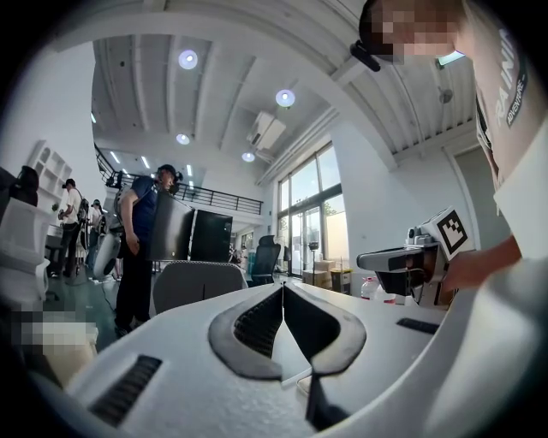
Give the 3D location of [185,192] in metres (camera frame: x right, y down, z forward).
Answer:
(-3.969, -1.121, 4.847)

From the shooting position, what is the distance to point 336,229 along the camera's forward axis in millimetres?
3224

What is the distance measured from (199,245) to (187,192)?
550.7cm

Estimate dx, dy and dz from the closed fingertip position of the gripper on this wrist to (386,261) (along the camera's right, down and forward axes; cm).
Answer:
(14.4, 0.6, 3.6)

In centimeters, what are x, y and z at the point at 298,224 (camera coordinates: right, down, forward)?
(73.2, 20.1, 454.1)

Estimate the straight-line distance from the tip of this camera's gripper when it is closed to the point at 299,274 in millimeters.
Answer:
4408

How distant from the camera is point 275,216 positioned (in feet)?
18.47

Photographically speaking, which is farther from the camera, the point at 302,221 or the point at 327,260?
the point at 302,221

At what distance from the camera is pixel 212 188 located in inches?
212.63

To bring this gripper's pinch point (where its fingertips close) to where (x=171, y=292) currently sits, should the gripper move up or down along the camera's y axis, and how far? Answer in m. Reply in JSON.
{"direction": "down", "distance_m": 0.218}

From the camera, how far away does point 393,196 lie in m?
1.88

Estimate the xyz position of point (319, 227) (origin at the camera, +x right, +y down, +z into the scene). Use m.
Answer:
(1.231, 0.267, 3.689)

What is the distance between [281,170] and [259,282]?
4.95 meters

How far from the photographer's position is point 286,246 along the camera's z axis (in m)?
4.64

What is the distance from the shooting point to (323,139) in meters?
3.58

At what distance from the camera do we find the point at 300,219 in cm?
445.5

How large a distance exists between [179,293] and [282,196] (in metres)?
5.55

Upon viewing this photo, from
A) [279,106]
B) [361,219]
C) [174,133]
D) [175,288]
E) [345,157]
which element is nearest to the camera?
[175,288]

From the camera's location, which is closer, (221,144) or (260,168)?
(221,144)

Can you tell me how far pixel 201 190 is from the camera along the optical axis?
5189mm

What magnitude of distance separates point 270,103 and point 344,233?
16.023 ft

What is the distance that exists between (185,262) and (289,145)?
5004 millimetres

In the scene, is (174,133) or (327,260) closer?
(327,260)

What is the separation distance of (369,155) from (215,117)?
219.59 inches

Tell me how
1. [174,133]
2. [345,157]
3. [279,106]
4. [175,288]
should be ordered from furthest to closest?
1. [174,133]
2. [279,106]
3. [345,157]
4. [175,288]

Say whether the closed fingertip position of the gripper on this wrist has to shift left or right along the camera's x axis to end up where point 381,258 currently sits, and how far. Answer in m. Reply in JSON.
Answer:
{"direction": "right", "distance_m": 0.141}

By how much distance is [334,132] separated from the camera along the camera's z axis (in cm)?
316.0
